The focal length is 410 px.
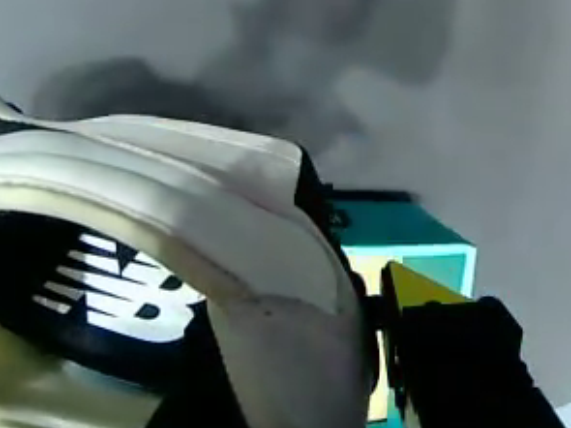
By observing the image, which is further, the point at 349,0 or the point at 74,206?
the point at 349,0

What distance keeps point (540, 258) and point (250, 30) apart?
0.425 metres

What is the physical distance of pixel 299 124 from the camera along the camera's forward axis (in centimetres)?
38.8

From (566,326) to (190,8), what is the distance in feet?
2.003

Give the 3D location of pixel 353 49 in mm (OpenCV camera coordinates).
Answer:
(63, -158, 370)

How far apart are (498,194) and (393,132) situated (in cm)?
14.2

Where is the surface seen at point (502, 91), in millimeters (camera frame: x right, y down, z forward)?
(231, -125, 380)

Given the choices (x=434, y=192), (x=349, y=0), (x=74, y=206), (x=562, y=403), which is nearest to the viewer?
(x=74, y=206)

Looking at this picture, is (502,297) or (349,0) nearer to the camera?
(349,0)

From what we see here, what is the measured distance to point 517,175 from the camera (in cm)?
40.4

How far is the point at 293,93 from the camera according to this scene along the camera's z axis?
380 mm

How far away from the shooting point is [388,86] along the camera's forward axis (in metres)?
0.379

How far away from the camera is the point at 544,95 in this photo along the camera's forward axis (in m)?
0.382

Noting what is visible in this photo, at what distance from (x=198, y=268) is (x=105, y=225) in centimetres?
2.4

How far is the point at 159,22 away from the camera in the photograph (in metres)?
0.362

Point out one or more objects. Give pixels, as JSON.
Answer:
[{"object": "shoe", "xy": [60, 272]}, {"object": "heel collar", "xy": [254, 214]}]

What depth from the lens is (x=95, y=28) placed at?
0.363 metres

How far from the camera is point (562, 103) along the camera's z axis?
38.4cm
